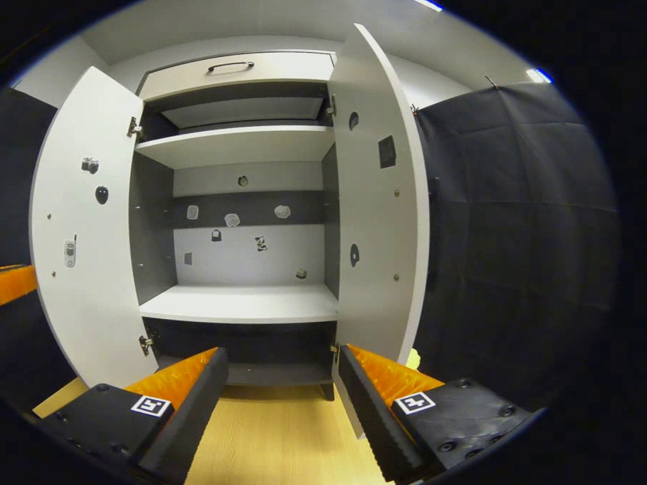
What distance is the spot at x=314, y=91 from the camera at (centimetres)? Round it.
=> 46
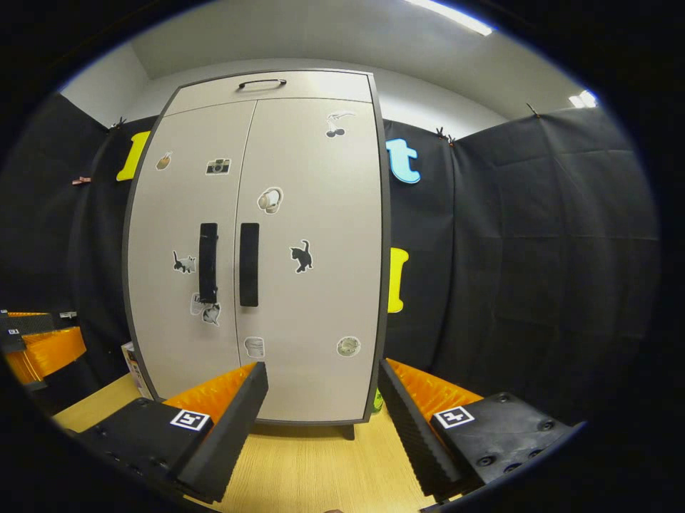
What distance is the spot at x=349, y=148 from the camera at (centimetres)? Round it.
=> 38
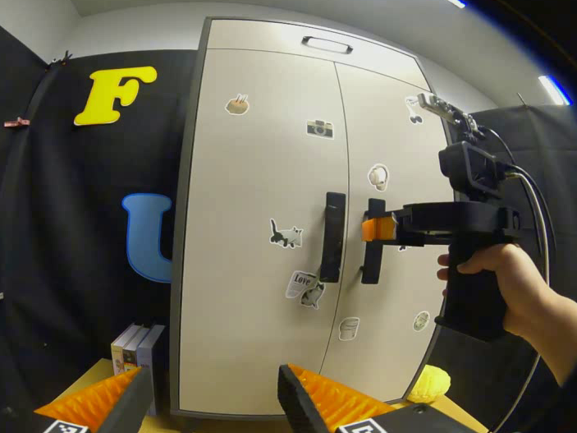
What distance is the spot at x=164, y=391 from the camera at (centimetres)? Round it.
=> 49
